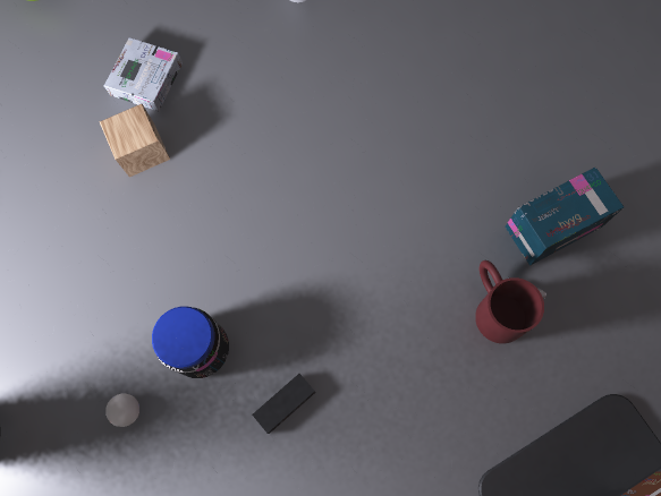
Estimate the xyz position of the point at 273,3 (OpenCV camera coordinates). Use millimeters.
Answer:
(-85, -367, 1001)

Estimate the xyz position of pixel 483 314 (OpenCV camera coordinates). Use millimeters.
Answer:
(185, 80, 800)

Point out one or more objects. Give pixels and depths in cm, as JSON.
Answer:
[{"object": "ball", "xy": [123, 410], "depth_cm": 79.1}, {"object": "block", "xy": [134, 140], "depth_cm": 87.2}, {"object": "box", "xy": [562, 215], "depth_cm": 80.7}]

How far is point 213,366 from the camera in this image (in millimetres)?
803

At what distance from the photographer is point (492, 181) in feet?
2.970

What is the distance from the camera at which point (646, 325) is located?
0.841 metres

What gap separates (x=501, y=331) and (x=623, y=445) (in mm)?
203

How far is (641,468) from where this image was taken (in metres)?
0.781

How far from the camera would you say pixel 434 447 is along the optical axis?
2.639 ft

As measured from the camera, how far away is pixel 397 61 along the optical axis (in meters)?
0.965

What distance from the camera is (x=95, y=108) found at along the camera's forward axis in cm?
95.8

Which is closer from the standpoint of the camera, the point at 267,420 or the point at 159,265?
the point at 267,420

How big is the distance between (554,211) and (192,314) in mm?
453

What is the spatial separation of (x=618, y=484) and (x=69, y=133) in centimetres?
85.4

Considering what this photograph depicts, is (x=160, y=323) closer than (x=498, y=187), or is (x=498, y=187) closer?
(x=160, y=323)

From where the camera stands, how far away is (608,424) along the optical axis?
31.38 inches

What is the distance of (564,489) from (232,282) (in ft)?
1.571

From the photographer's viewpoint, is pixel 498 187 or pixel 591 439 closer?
pixel 591 439
